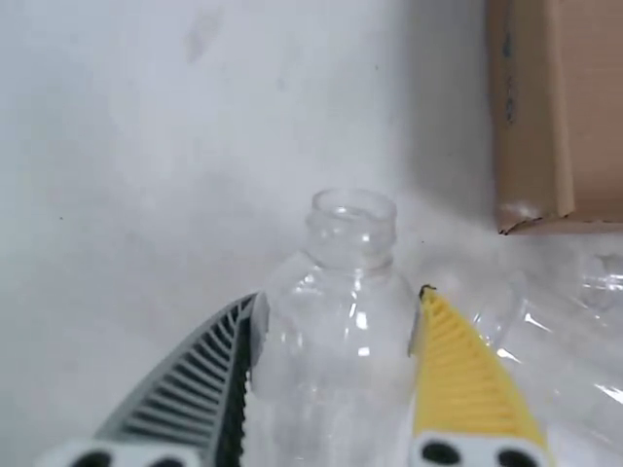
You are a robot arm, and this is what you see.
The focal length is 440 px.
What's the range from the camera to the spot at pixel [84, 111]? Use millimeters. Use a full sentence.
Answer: The spot at pixel [84, 111] is at a depth of 202 mm.
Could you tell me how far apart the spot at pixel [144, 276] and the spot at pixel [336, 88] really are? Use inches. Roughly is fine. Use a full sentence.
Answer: The real-world distance between the spot at pixel [144, 276] and the spot at pixel [336, 88] is approximately 5 in.
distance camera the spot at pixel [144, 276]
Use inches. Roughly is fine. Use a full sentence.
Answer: The z-distance from the camera to the spot at pixel [144, 276] is 7 in.
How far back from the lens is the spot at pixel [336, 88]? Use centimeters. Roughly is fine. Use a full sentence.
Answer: The spot at pixel [336, 88] appears at a camera distance of 19 cm.
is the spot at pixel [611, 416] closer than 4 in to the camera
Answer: No
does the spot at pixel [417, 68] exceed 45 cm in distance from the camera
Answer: No
